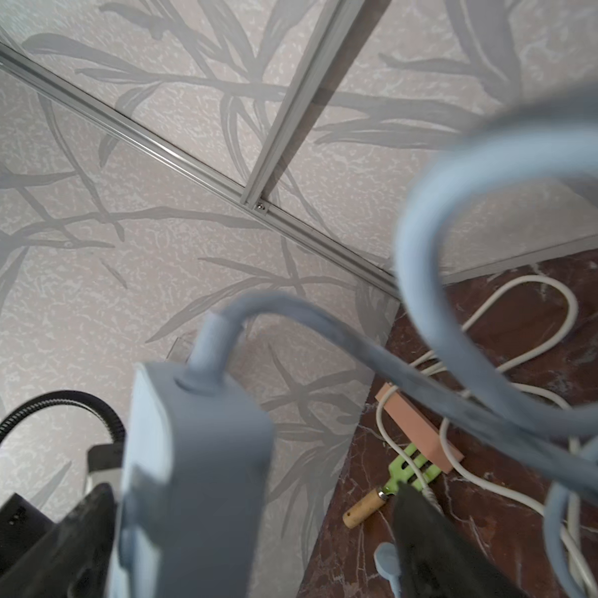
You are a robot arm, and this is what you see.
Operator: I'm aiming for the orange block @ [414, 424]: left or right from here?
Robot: Right
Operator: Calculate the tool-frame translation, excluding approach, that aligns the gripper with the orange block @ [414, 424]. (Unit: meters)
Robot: 0.223 m to the right, 0.260 m down
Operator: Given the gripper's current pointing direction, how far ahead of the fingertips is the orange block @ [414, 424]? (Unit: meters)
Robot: Approx. 0.289 m
